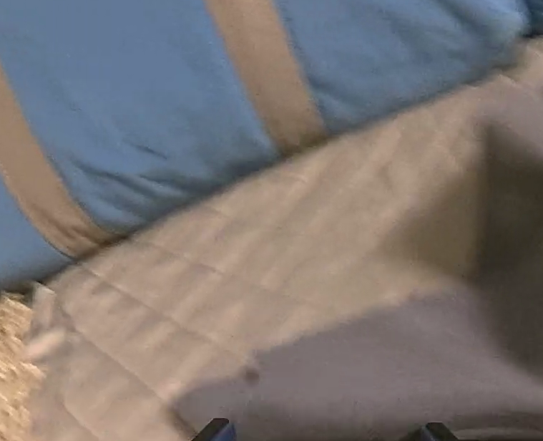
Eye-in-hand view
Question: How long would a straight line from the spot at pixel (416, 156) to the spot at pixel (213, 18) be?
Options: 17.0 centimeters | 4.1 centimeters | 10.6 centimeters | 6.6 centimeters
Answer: 17.0 centimeters

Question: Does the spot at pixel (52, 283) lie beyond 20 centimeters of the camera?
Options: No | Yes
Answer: Yes

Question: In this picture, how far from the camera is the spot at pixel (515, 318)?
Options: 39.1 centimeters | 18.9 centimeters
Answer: 18.9 centimeters

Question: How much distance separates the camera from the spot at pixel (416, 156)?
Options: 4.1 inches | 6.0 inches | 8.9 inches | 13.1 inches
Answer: 13.1 inches

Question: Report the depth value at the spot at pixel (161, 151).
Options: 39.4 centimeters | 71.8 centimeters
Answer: 39.4 centimeters

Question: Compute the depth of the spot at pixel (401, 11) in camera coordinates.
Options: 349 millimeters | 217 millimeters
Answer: 349 millimeters

